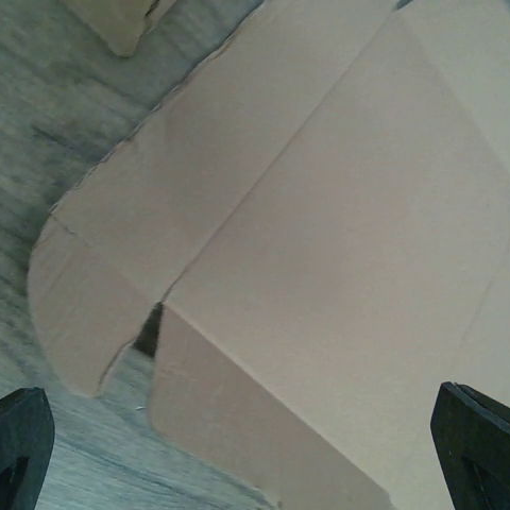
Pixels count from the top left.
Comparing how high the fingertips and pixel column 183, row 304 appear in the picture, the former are lower.
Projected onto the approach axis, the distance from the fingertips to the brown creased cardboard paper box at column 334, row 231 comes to 15.2 centimetres.
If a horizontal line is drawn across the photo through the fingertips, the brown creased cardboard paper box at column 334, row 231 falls above it.
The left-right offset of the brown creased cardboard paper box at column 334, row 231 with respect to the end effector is 5.3 centimetres to the right.
